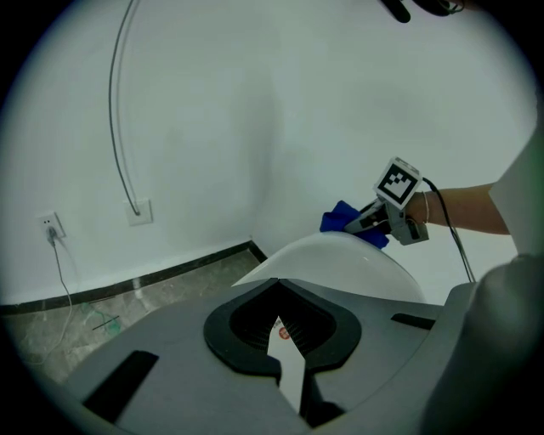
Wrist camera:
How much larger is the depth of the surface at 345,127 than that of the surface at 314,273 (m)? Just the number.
0.183

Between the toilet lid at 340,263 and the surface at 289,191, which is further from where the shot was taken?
surface at 289,191

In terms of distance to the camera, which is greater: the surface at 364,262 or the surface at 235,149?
surface at 235,149

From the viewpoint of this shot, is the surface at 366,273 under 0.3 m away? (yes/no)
yes

